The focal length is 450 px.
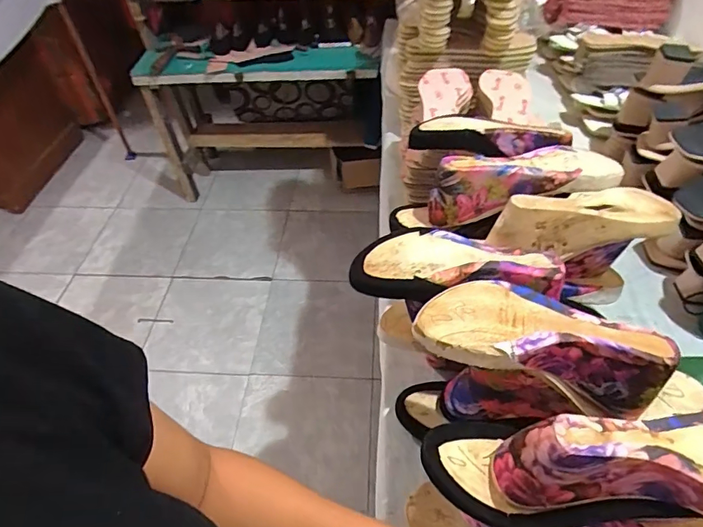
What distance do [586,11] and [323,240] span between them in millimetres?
1173

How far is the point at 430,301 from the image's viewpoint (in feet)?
1.371

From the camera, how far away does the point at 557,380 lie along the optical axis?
41.6 cm

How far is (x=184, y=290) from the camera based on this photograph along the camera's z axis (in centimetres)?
175.8

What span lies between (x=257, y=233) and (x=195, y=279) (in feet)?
1.135

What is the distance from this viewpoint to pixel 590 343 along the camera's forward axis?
15.18 inches

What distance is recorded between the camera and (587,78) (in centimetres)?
103.5

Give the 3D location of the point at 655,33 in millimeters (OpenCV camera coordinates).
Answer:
(770, -582, 1130)

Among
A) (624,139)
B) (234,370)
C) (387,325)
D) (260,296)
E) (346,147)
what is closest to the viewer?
(387,325)

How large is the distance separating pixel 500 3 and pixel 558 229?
0.485 metres

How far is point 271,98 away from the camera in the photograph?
2.246 metres

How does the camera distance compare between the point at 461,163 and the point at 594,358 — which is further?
the point at 461,163

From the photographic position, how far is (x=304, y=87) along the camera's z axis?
7.164 ft

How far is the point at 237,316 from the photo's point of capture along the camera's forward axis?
1.669 metres

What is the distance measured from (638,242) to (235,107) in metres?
2.080

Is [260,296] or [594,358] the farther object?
[260,296]

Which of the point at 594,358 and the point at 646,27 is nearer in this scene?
the point at 594,358

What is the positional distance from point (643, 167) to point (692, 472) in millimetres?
640

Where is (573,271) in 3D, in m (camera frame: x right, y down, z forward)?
(0.281, 0.010, 0.564)

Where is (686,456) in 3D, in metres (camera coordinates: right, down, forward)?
(0.246, 0.142, 0.328)

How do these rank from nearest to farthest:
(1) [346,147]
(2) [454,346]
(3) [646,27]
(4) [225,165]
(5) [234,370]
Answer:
(2) [454,346] < (3) [646,27] < (5) [234,370] < (1) [346,147] < (4) [225,165]

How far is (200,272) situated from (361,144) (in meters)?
0.854

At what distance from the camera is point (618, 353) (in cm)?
38.5
